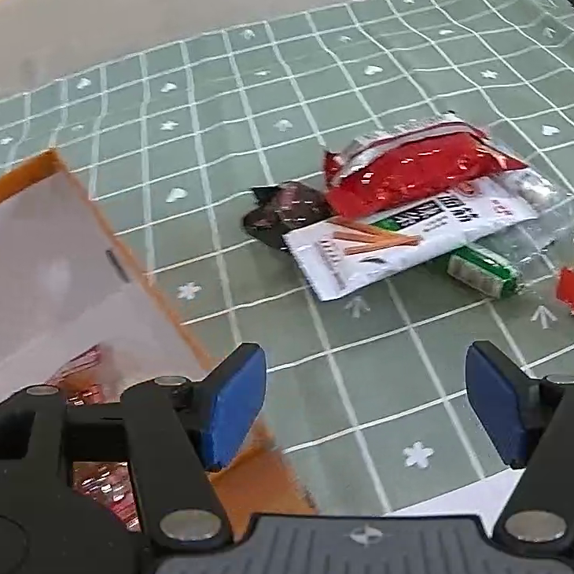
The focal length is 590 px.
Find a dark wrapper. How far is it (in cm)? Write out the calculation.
Location: (283, 206)
Edge pixels: (248, 233), (314, 187)
Span in the image = √((314 − 248)² + (233 − 187)²) = 80 px
Actual span ≈ 5.0 cm
Distance from the camera = focal length × actual span / span in the image = 590 × 5.0 / 80 = 36.9 cm
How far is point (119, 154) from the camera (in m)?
0.47
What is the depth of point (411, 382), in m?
0.29
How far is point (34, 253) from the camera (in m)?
0.29
